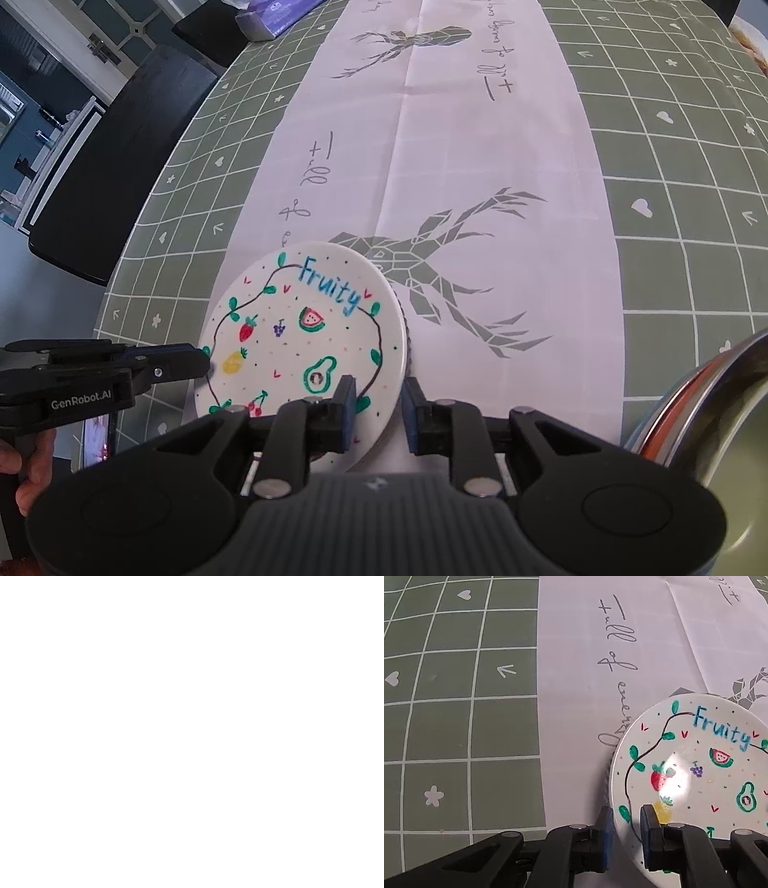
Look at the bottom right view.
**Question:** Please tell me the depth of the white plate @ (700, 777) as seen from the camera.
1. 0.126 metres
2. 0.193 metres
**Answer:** 2.

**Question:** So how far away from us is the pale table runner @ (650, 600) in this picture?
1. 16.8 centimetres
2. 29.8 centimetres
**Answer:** 2.

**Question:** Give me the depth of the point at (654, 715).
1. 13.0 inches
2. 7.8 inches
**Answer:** 2.

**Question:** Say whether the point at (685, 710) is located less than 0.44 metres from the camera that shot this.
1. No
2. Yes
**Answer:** 2.

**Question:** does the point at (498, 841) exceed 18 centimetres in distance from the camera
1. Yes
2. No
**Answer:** 2.

